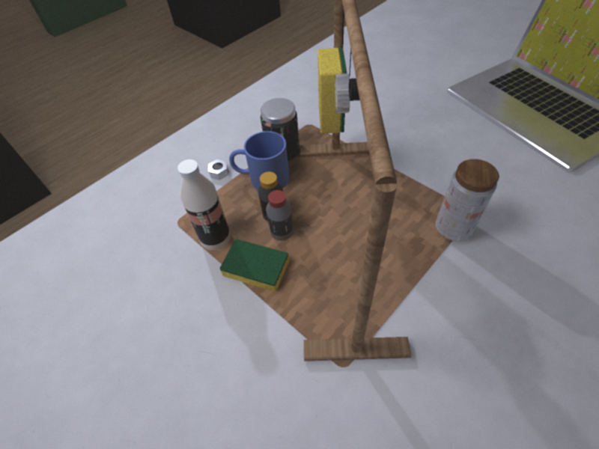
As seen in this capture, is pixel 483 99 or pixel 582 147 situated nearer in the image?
pixel 582 147

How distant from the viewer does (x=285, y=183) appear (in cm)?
80.4

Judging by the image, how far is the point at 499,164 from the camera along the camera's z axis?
815 millimetres

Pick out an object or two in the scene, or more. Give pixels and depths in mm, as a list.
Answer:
- jar [281, 123]: 766 mm
- nut [217, 166]: 845 mm
- laptop [546, 84]: 951 mm
- sponge [327, 76]: 564 mm

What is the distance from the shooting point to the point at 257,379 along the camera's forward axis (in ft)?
1.887

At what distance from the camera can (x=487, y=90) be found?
0.953 m

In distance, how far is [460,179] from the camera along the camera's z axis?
1.976 ft

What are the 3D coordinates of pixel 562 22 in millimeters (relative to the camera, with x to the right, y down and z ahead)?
(621, -478, 910)

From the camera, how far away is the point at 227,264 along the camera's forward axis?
0.667 m

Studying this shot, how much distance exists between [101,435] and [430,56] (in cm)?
113.8

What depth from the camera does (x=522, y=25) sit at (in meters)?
1.154

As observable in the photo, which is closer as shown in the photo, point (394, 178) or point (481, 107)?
point (394, 178)

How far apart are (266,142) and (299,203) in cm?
14.3

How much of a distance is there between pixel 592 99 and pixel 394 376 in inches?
32.52

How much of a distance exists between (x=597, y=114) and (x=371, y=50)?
0.586 meters

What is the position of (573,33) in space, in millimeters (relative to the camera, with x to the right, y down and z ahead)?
(638, -446, 899)

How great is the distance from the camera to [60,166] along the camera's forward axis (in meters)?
2.106

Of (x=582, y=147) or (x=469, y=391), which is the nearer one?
(x=469, y=391)
